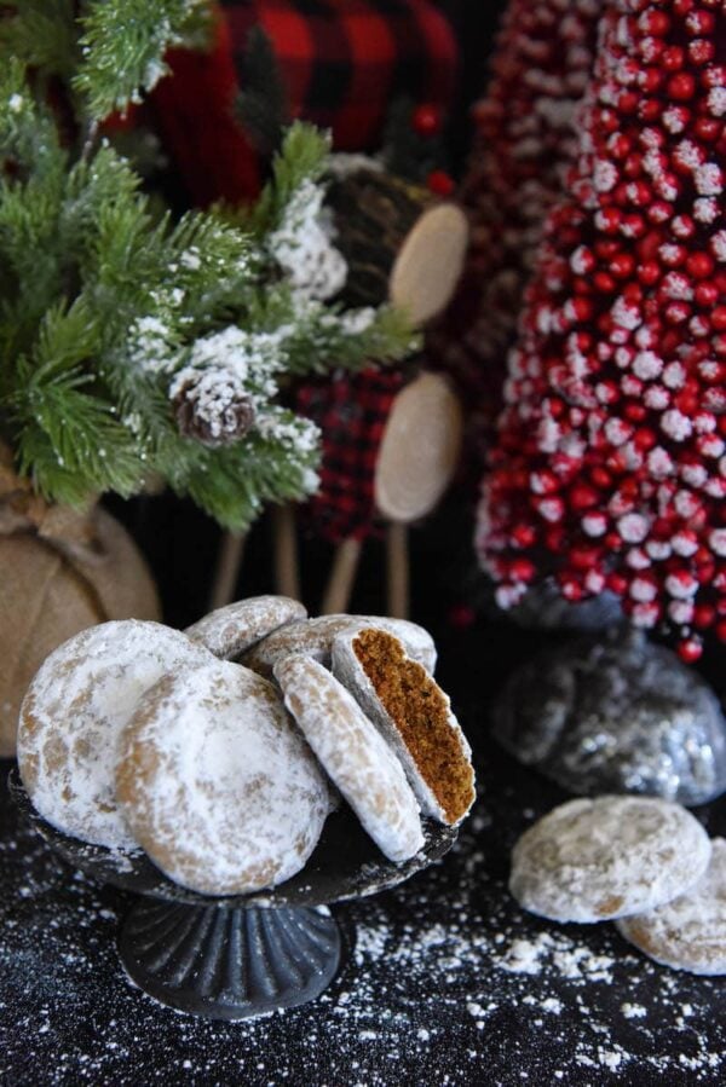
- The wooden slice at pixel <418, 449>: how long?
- Roughly 6 cm at its longest.
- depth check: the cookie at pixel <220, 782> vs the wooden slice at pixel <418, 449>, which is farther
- Looks like the wooden slice.
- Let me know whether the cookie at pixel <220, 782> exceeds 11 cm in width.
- no
